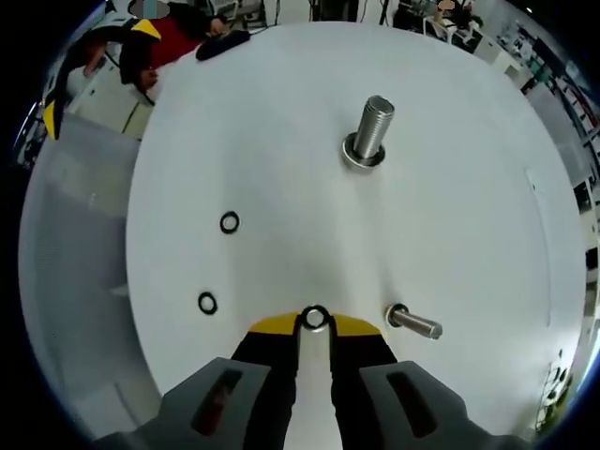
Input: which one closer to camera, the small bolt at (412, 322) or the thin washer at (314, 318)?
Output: Closer: the small bolt
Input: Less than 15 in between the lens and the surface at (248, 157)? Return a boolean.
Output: True
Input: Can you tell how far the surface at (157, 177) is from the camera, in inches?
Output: 6.6 in, roughly.
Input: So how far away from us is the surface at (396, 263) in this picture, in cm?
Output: Approximately 14.1 cm.
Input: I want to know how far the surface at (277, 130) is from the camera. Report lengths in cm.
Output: I'd say 17.3 cm.
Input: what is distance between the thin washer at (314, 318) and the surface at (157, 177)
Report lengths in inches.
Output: About 8.2 in, straight-line.
